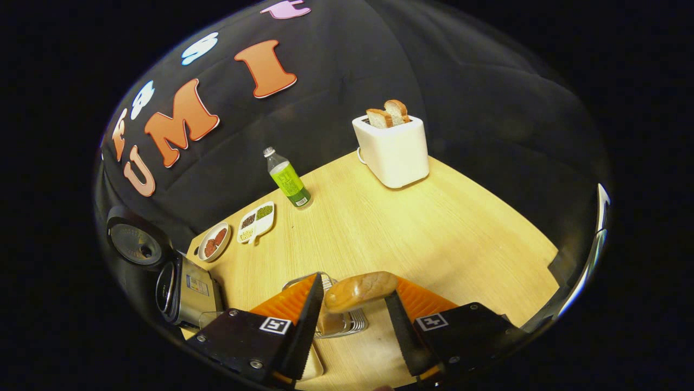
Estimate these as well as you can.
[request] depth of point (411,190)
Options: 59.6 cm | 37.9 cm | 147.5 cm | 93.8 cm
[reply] 37.9 cm
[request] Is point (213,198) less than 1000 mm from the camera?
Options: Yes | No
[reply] Yes
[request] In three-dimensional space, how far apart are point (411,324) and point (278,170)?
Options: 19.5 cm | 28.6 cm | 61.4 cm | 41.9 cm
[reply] 41.9 cm
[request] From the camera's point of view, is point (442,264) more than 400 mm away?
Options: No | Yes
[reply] No
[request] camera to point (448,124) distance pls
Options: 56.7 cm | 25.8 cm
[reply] 56.7 cm
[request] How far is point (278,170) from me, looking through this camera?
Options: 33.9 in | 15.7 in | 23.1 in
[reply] 15.7 in
